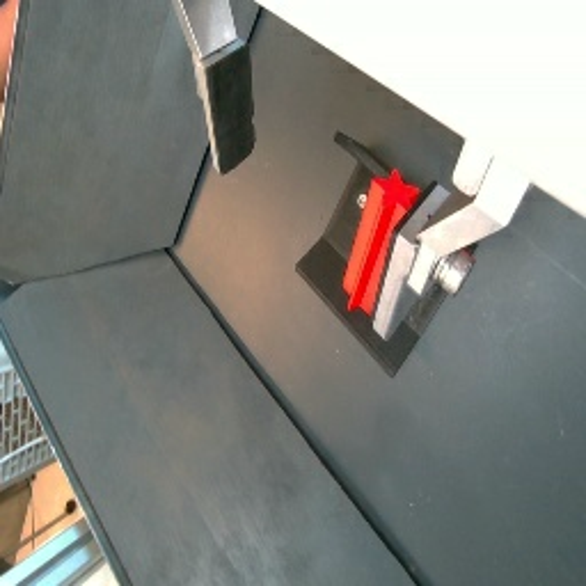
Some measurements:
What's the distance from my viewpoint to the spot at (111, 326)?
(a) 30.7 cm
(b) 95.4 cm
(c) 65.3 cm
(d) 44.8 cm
d
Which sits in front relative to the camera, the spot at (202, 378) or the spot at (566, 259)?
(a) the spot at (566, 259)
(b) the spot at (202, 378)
a
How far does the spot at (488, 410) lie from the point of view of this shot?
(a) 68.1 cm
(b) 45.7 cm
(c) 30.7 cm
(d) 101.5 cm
c
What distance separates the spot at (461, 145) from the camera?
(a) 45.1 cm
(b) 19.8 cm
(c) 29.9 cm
c
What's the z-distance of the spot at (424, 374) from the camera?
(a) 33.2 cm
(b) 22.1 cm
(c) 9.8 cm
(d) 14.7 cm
a
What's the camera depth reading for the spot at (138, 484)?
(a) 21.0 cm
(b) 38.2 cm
b
